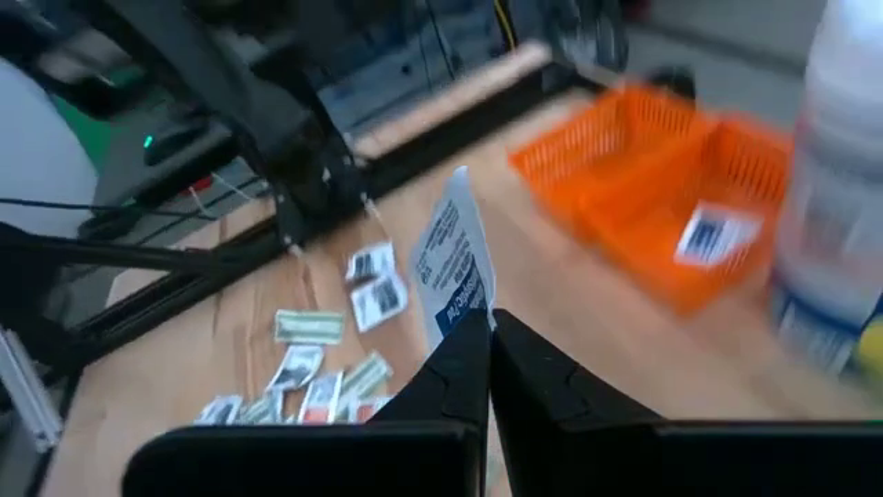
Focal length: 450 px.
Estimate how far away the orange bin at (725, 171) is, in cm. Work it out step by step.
Real size ~ 11.5 cm
Edge pixels: (669, 155), (738, 280)
Apparent size = sqrt((738 - 669)**2 + (280 - 155)**2) = 143 px
Distance from the camera = focal length * real size / apparent size = 450 * 11.5 / 143 = 36.2 cm
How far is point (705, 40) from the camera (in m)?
2.08
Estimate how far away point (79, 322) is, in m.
0.58
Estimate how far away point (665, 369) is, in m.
0.31
